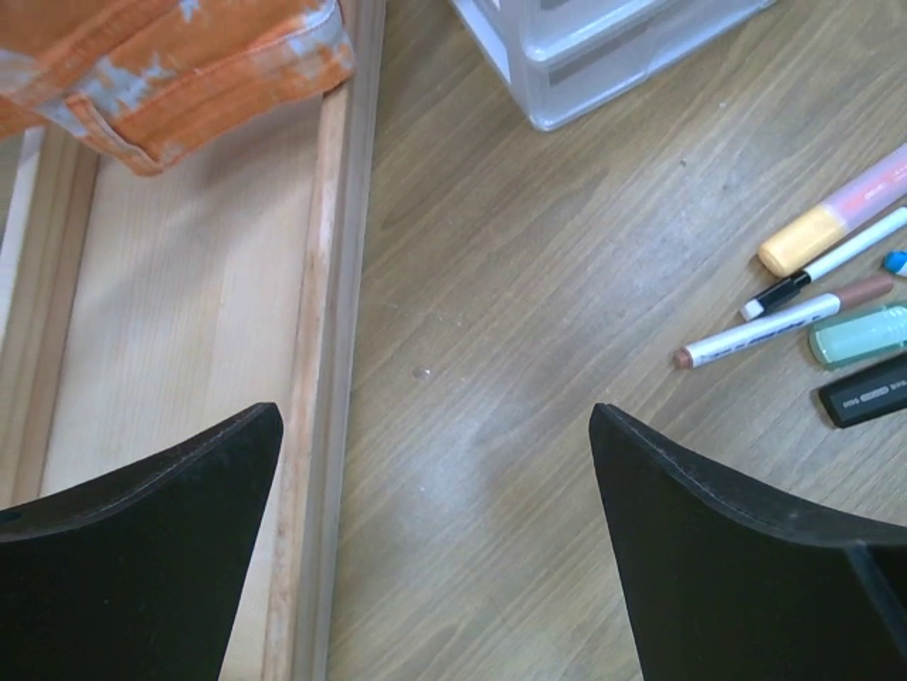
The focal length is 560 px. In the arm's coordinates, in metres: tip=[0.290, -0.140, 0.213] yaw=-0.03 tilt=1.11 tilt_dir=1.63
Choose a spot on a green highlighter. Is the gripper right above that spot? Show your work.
Green highlighter: at (865, 334)
Spot straight below the gripper: (507, 449)
Error right in the picture ≈ 0.198 m
Error up in the picture ≈ 0.058 m
Picture right, in the arm's axes = (cos(yaw), sin(yaw)) = (cos(-0.03), sin(-0.03)) = (1.000, -0.030)
Picture up, in the arm's axes = (-sin(yaw), cos(yaw)) = (0.030, 1.000)
Move = error right · picture right + error up · picture up = 0.198 · (1.000, -0.030) + 0.058 · (0.030, 1.000) = (0.200, 0.052) m
Target = tip + move = (0.290, -0.140) + (0.200, 0.052) = (0.490, -0.088) m
Distance to move = √(0.200² + 0.052²) = 0.207 m
Lined up (within 0.02 m)? 0.207 ≥ 0.02, so no
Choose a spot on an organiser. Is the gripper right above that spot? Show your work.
Organiser: at (600, 60)
Spot straight below the gripper: (507, 449)
Error right in the picture ≈ 0.065 m
Error up in the picture ≈ 0.221 m
Picture right, in the arm's axes = (cos(yaw), sin(yaw)) = (cos(-0.03), sin(-0.03)) = (1.000, -0.030)
Picture up, in the arm's axes = (-sin(yaw), cos(yaw)) = (0.030, 1.000)
Move = error right · picture right + error up · picture up = 0.065 · (1.000, -0.030) + 0.221 · (0.030, 1.000) = (0.072, 0.219) m
Target = tip + move = (0.290, -0.140) + (0.072, 0.219) = (0.362, 0.079) m
Distance to move = √(0.072² + 0.219²) = 0.231 m
Lined up (within 0.02 m)? 0.231 ≥ 0.02, so no
